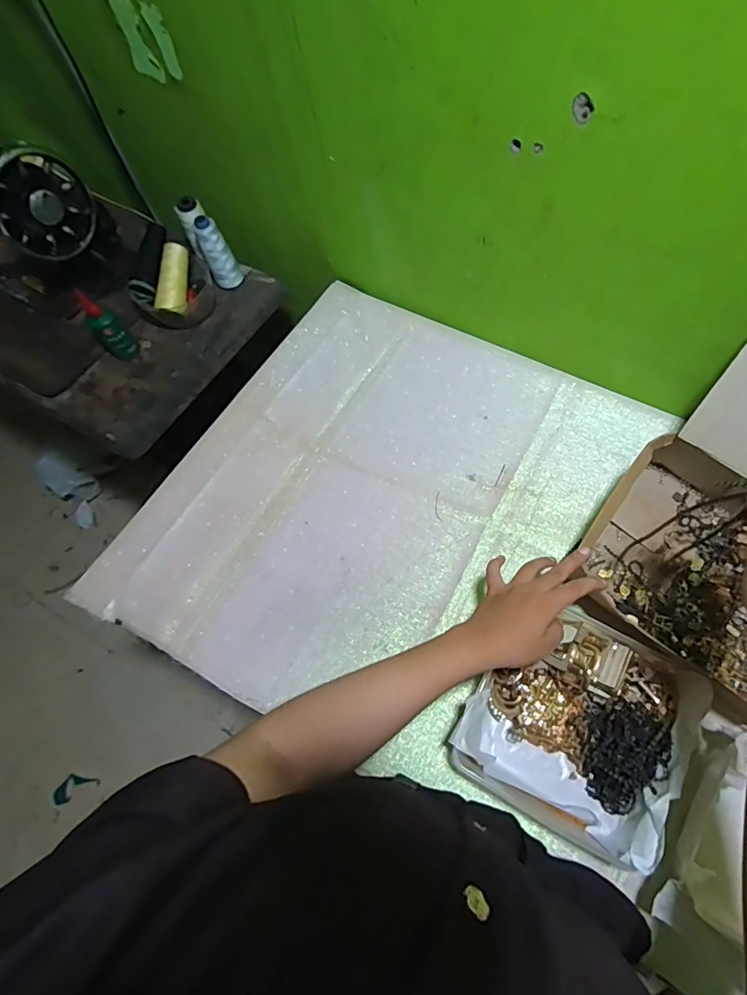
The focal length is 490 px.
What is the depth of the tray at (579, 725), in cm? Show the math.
Edge pixels: (482, 677), (682, 790)
Physical size ≈ 24.1 cm
Size in the image = √((682 − 482)² + (790 − 677)²) = 230 px
Depth = focal length × physical size ÷ size in the image = 490 × 24.1 ÷ 230 = 51.3 cm
